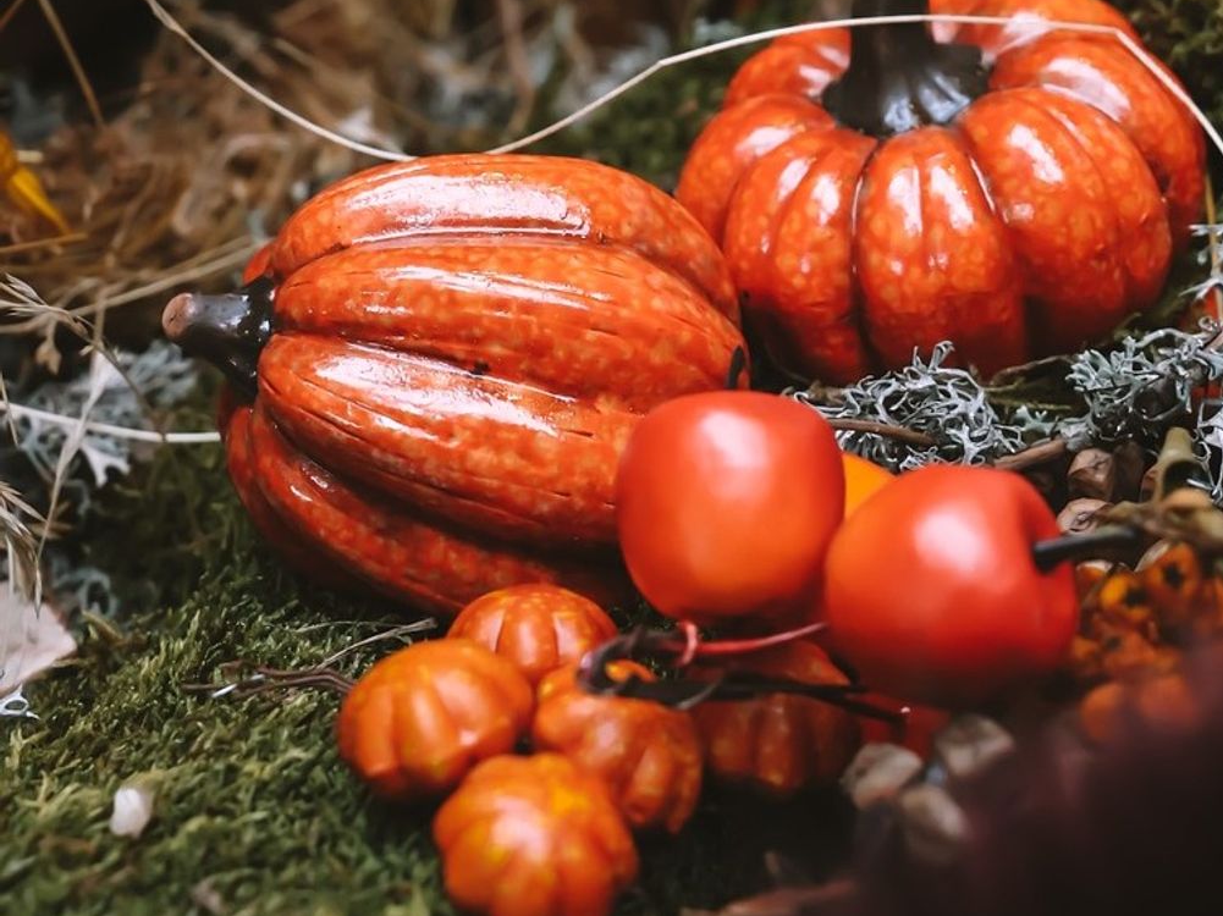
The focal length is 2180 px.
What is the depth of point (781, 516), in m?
0.28
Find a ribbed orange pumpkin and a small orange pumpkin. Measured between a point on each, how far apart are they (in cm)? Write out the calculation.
Ribbed orange pumpkin: at (461, 369), depth ≈ 32.1 cm
Small orange pumpkin: at (535, 846), depth ≈ 26.4 cm
Gap in the image plane ≈ 6.1 cm
Depth gap = 32.1 - 26.4 = 5.7 cm
Distance = sqrt(gap in the image plane^2 + depth gap^2) = sqrt(6.1^2 + 5.7^2) = 8.3 cm
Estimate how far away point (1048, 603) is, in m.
0.27
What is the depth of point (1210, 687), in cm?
25.0
